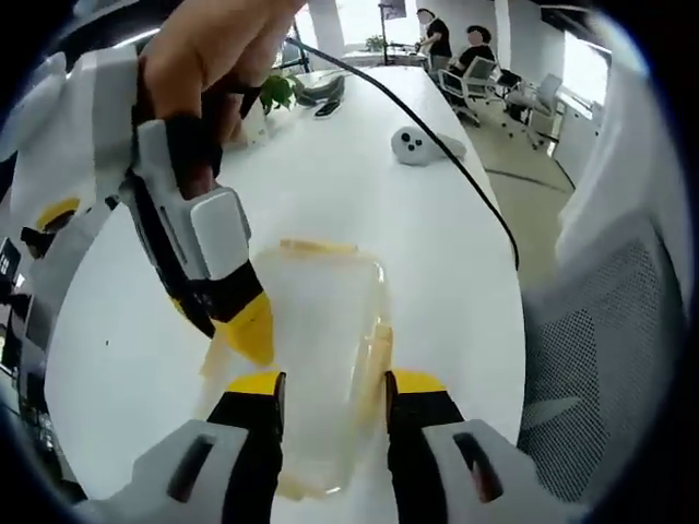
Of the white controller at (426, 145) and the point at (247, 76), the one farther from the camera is the white controller at (426, 145).
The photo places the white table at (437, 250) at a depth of 25 cm.
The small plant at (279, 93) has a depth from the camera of 43 cm.
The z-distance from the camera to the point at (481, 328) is 19 cm.
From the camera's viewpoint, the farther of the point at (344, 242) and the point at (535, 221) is the point at (535, 221).
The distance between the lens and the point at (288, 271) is 26 cm.
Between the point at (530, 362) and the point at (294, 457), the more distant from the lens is the point at (530, 362).
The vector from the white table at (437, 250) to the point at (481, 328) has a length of 10 cm.
